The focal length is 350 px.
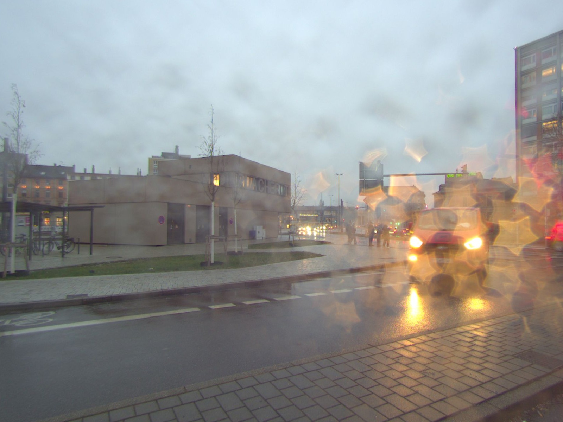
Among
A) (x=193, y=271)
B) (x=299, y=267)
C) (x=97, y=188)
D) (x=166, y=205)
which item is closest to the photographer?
(x=193, y=271)

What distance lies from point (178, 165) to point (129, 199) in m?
10.6

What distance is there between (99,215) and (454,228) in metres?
23.9

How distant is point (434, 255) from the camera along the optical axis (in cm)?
938

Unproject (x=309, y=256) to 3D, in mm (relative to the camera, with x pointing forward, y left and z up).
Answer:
(15506, -1259, -1944)

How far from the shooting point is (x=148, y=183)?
23.2 metres

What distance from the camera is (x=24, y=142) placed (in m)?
11.7

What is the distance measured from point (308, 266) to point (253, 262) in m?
2.62

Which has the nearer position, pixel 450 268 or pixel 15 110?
pixel 450 268

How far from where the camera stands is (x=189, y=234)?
2600 cm

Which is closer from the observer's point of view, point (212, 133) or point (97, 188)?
point (212, 133)

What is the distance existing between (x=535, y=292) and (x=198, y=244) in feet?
64.4

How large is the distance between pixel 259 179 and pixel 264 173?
0.94m

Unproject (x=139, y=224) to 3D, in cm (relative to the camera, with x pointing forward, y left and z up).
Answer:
(2354, 962, -85)

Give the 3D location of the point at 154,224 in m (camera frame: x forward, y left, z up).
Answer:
(23.03, 8.42, -0.84)

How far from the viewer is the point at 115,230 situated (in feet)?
80.2

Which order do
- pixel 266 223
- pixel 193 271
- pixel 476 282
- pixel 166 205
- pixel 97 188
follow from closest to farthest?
pixel 476 282, pixel 193 271, pixel 166 205, pixel 97 188, pixel 266 223

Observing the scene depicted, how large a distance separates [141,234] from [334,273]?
17.2m

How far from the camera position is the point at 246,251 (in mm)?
19842

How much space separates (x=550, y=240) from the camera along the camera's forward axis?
890 inches

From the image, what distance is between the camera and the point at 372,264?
1211 centimetres

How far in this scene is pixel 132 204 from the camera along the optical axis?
23905 mm

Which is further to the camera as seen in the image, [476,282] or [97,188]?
[97,188]
